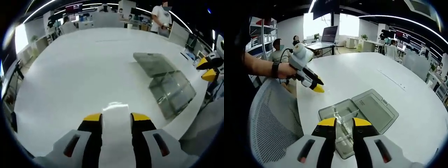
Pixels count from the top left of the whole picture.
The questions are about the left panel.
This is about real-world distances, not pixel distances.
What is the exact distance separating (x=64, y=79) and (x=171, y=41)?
138.5 centimetres

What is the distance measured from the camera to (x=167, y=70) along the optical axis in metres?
0.221

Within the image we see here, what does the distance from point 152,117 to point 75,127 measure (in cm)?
18.1

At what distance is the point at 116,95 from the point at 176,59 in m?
0.514

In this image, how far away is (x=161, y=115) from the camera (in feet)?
0.496

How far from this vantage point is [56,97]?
0.164m

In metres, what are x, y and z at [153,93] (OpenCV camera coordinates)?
(0.108, 0.032, 0.191)

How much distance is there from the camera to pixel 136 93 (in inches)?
7.62

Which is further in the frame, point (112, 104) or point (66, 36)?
point (66, 36)

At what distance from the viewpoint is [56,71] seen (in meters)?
0.231

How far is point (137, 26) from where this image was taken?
2354 mm

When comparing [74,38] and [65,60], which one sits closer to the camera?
[65,60]

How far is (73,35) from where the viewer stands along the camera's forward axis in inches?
22.27

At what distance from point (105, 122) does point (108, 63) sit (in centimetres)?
19.7

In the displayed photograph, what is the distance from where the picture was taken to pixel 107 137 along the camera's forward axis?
12.0 cm

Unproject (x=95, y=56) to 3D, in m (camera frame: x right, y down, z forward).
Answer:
(-0.083, -0.104, 0.295)

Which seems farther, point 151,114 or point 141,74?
point 141,74
